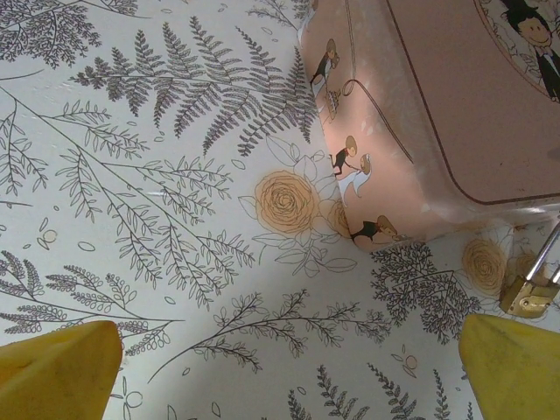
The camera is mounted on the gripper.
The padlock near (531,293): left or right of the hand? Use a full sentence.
In this image, the padlock near (531,293) sits on the gripper's right.

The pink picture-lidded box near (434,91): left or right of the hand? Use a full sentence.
In this image, the pink picture-lidded box near (434,91) sits on the gripper's right.

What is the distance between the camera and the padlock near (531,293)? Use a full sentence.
The camera sees the padlock near (531,293) at a depth of 21.1 centimetres.

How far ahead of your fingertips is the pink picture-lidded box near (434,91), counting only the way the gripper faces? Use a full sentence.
To be level with the pink picture-lidded box near (434,91), the gripper must still advance 8.5 centimetres.

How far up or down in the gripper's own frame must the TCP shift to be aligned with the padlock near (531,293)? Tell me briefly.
Shift 6.7 centimetres down.

